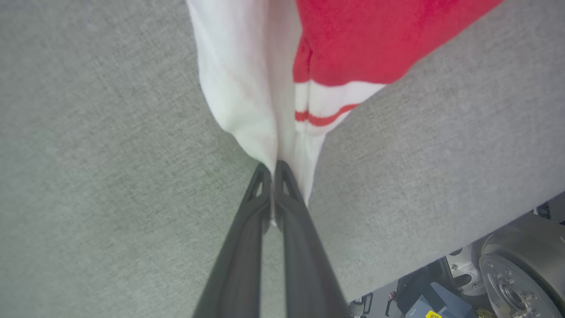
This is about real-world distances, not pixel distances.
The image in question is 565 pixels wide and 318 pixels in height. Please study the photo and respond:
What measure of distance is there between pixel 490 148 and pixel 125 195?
0.195 m

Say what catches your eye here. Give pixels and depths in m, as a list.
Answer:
- garment [247,88]: 0.092 m

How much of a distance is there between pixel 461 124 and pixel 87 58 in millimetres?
184

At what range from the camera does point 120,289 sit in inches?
4.92

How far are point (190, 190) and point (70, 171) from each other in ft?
0.214

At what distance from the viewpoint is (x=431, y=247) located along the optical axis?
0.127m

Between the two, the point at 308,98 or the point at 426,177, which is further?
the point at 426,177

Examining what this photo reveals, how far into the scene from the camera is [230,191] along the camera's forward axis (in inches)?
4.34

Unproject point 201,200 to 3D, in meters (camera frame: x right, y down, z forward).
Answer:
(-0.042, 0.026, 0.111)

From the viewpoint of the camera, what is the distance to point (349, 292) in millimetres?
135

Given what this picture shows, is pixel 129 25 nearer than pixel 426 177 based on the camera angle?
Yes

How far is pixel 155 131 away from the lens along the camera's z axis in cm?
10.3

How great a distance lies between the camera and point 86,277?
0.404 ft

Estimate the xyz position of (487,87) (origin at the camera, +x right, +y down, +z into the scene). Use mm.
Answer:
(100, -32, 101)

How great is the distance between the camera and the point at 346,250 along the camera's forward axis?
12.4 cm

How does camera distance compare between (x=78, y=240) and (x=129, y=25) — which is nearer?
(x=129, y=25)

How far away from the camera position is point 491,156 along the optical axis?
0.367 ft

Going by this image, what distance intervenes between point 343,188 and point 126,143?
0.367 ft
